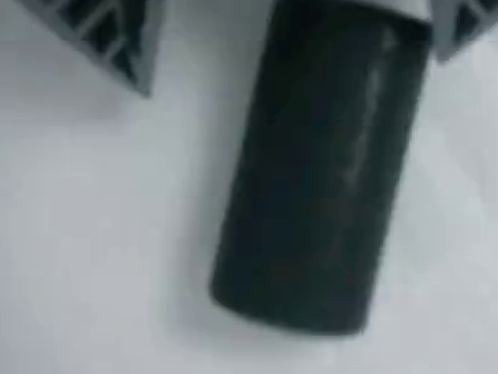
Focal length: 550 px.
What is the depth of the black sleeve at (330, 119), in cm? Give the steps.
Physical span ≈ 6.6 cm
Endpoints: (282, 328), (358, 0)
Apparent span = √((358 − 282)² + (328 − 0)²) = 337 px
Distance = focal length × physical span ÷ apparent span = 550 × 6.6 ÷ 337 = 10.8 cm
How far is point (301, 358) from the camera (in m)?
0.132
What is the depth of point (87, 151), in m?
0.148
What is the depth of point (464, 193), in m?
0.131
